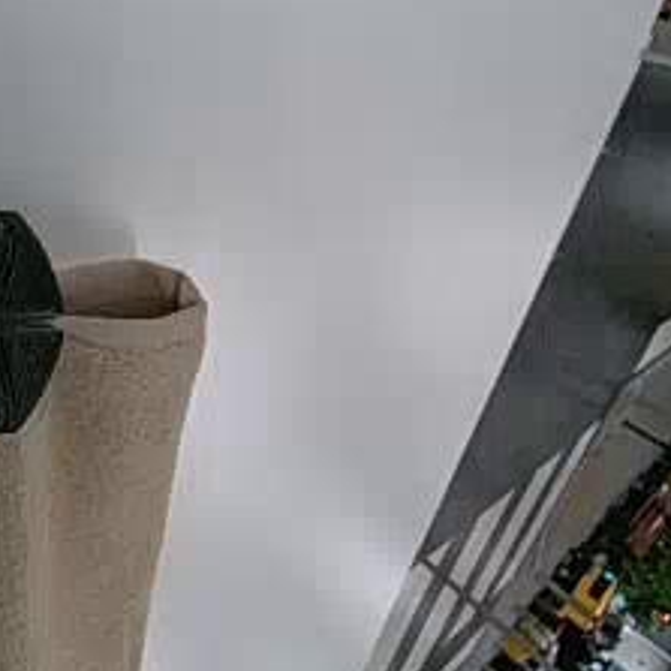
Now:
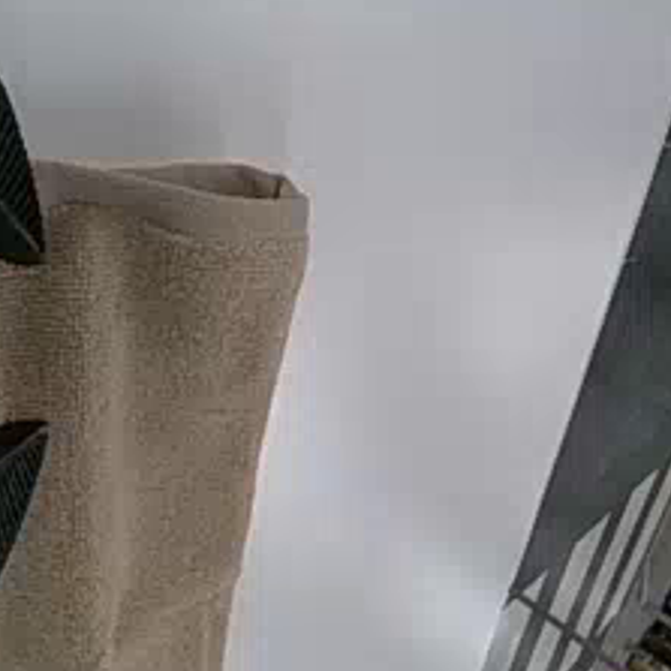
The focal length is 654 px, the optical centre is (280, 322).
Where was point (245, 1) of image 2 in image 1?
[231, 83]
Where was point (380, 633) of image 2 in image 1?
[294, 600]
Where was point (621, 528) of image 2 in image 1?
[523, 502]
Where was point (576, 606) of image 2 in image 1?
[474, 572]
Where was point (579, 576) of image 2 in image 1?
[480, 545]
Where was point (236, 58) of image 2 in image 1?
[219, 130]
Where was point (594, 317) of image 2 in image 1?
[507, 336]
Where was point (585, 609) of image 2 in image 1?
[482, 575]
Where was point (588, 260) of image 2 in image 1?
[507, 289]
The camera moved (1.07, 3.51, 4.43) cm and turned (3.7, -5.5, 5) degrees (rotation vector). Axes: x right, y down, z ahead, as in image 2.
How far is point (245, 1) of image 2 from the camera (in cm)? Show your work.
In image 1: (231, 83)
Lens distortion: small
Without the rotation = (231, 83) rotated by (-3.7, 5.5, -5) degrees = (276, 133)
Disparity in y = 133 - 1 = 132 px
Pixels from centre = 133 - 322 = -189 px
Depth = (focal length * move down - pixels from centre * move ahead) / disparity = (654 * 3.51 - (-189) * 4.43) / 132 = (2295.54 - (-837.27)) / 132 = 3132.81 / 132 = 23.7 cm
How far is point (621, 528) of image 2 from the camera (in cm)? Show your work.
In image 1: (523, 502)
Lens distortion: small
Without the rotation = (523, 502) rotated by (-3.7, 5.5, -5) degrees = (621, 531)
Disparity in y = 531 - 528 = 3 px, too small to triangulate
Depth by eye ≈ 518.6 cm
